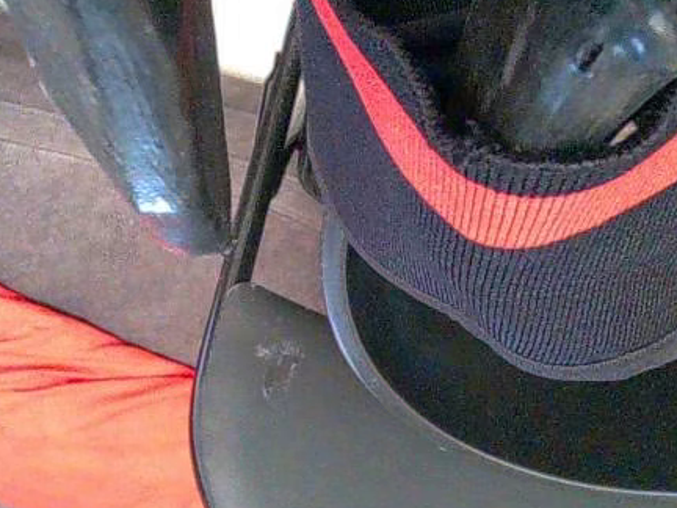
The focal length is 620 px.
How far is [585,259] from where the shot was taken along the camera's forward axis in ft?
0.252

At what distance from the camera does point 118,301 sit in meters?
0.622

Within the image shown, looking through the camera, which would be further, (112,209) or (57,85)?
(112,209)

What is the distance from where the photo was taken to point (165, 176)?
72mm

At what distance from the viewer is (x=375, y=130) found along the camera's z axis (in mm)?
74

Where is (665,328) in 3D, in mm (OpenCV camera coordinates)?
(51, 12, 99)

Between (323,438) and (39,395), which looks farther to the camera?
(39,395)

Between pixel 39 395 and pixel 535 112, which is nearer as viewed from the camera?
pixel 535 112

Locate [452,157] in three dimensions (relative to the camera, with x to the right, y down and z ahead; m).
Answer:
(0.012, -0.010, 0.066)

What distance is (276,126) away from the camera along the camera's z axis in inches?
17.96

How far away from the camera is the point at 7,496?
0.727 meters

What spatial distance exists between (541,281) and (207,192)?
43mm

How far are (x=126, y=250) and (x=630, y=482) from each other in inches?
18.34

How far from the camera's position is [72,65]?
6.2 cm

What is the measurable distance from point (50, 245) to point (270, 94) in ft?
0.937

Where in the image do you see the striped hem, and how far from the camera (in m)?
(521, 212), 0.069 m

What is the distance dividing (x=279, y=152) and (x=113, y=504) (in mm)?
479

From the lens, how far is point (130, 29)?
0.060 metres
